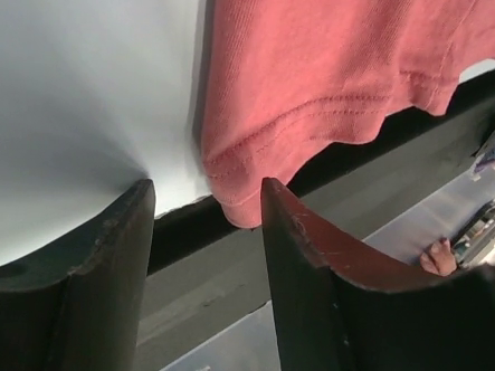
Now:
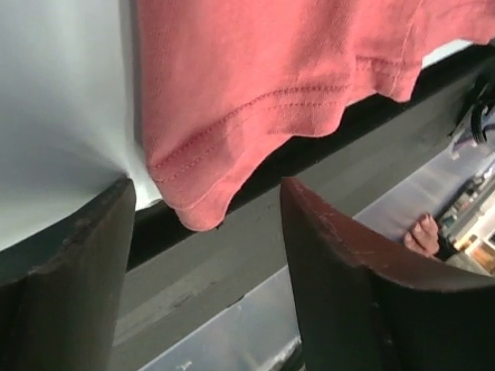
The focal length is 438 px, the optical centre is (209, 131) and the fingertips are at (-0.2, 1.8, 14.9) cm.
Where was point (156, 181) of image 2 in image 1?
[211, 176]
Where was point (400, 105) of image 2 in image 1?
[434, 119]
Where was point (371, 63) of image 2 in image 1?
[410, 76]
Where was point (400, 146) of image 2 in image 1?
[424, 164]
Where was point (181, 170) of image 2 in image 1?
[233, 168]
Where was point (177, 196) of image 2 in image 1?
[228, 192]
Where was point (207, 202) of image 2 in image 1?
[255, 200]
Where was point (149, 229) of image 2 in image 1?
[187, 227]
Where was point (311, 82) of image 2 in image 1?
[355, 91]
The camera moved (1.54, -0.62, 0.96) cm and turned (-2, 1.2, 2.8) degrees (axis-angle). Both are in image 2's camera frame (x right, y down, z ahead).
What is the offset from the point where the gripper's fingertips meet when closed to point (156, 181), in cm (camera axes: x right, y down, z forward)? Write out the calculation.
Same point in image 1: (211, 176)
Lens distortion: small
Corrected for the turn = (211, 176) rotated by (2, -1.2, -2.8) degrees = (204, 161)
Shift in x = 204 − 156 = 48 px
Pixels from centre = 204 − 209 = -5 px
Depth = (focal length × move right − pixels from centre × move ahead) ÷ shift = (438 × 1.54 − (-5) × 0.96) ÷ 48 = (674.52 − (-4.8)) ÷ 48 = 679.32 ÷ 48 = 14.2 cm
Right of the camera = (x − centre x) × depth ÷ focal length = (156 − 209) × 14.2 ÷ 438 = -1.7 cm
Down from the camera = (y − centre y) × depth ÷ focal length = (181 − 131) × 14.2 ÷ 438 = 1.6 cm
Offset = (right, down, depth) − fingertips = (-1.7, 1.6, 14.2) − (-0.2, 1.8, 14.9) = (-1.5, -0.2, -0.7) cm
Is that point where the fingertips would close? yes
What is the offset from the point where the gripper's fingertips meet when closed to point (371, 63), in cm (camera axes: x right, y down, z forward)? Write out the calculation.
Same point in image 1: (410, 76)
Lens distortion: small
Corrected for the turn = (410, 76) rotated by (2, -1.2, -2.8) degrees = (397, 51)
Shift in x = 397 − 371 = 26 px
Pixels from centre = 397 − 209 = 188 px
Depth = (focal length × move right − pixels from centre × move ahead) ÷ shift = (438 × 1.54 − 188 × 0.96) ÷ 26 = (674.52 − 180.48) ÷ 26 = 494.04 ÷ 26 = 19.0 cm
Right of the camera = (x − centre x) × depth ÷ focal length = (371 − 209) × 19.0 ÷ 438 = 7.0 cm
Down from the camera = (y − centre y) × depth ÷ focal length = (63 − 131) × 19.0 ÷ 438 = -2.9 cm
Offset = (right, down, depth) − fingertips = (7.0, -2.9, 19.0) − (-0.2, 1.8, 14.9) = (7.2, -4.7, 4.1) cm
Is that point where the fingertips would close? no
